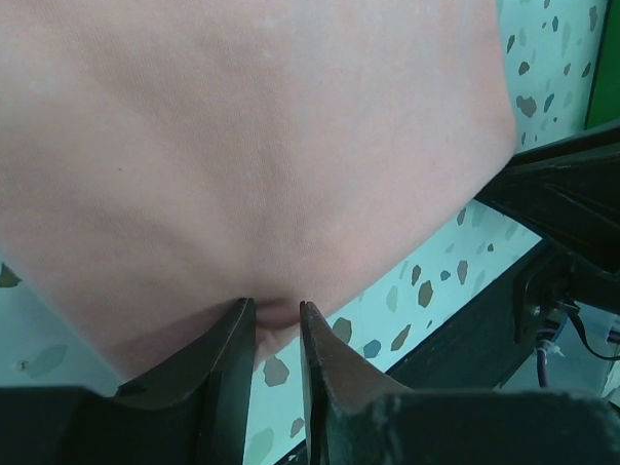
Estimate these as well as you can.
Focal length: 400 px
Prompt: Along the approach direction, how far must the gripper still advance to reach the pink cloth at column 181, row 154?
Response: About 1.5 centimetres along the axis.

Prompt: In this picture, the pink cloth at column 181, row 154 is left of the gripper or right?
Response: The answer is left.

